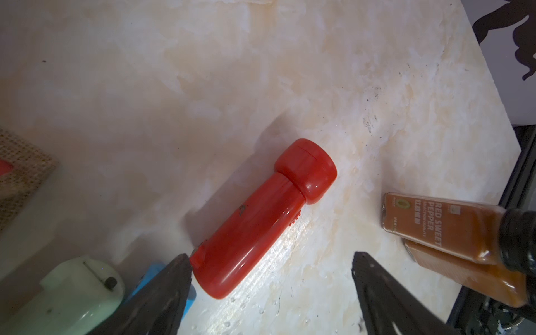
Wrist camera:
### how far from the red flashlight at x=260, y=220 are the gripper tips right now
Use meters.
0.038

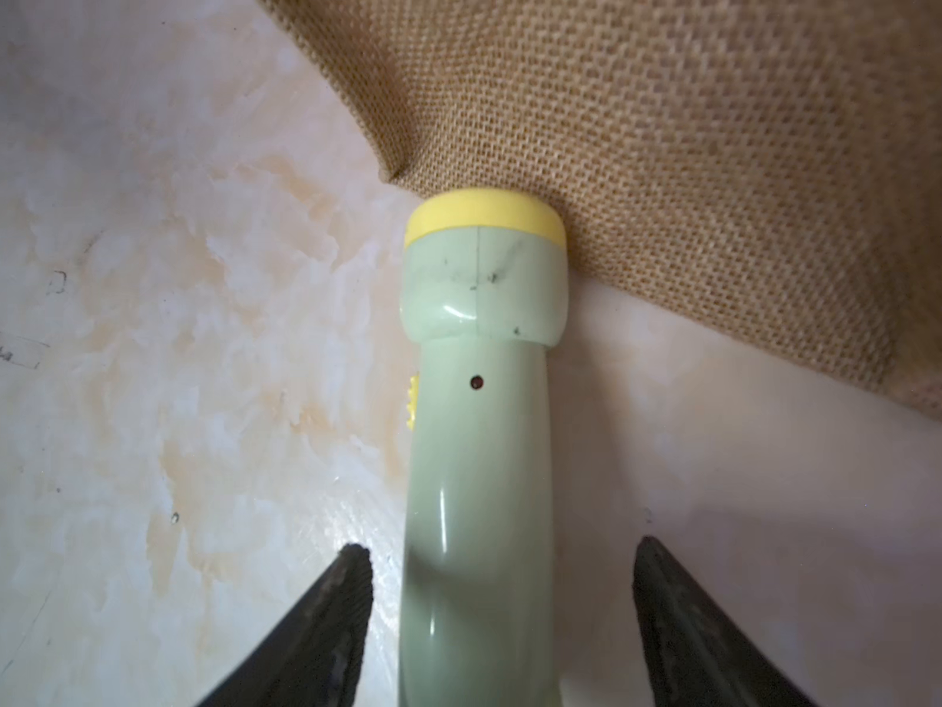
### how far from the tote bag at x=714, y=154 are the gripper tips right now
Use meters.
0.098

